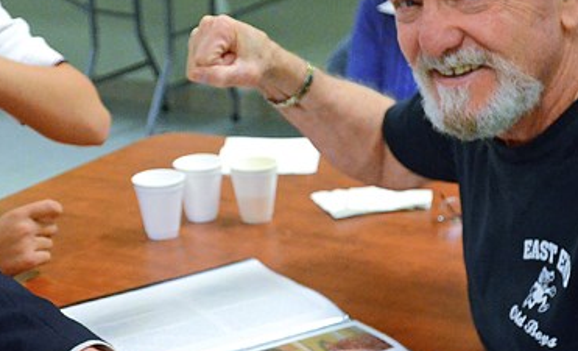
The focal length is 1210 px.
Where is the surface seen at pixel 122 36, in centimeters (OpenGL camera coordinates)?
(-83, 69, -603)

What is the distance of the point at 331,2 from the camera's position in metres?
5.41

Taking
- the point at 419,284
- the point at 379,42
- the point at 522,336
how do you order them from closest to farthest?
the point at 522,336 → the point at 419,284 → the point at 379,42

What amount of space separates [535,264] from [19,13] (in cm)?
531

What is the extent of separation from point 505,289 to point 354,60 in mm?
1334

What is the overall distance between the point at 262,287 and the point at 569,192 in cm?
49

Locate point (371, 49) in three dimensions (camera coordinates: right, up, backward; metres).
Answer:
(0.18, 0.28, -2.72)

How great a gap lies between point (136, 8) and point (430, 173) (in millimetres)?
4048

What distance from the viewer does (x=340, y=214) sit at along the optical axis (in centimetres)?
199

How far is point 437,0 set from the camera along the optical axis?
147 cm

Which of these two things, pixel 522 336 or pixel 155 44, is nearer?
pixel 522 336

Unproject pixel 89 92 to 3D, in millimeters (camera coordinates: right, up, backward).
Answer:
(-380, 157, -2296)

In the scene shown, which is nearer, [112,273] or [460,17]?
[460,17]

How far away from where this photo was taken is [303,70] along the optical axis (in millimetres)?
1953

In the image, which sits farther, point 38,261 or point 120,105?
point 120,105

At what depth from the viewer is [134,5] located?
5.84 metres

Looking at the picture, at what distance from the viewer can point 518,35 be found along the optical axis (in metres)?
1.44

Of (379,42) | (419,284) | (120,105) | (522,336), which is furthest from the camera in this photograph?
(120,105)

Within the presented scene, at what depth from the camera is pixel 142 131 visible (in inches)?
215

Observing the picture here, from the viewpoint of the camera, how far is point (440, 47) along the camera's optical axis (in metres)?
1.47

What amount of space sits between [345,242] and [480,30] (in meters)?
0.53

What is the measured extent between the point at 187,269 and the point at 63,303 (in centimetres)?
20

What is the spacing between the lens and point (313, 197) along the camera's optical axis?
2.06 m
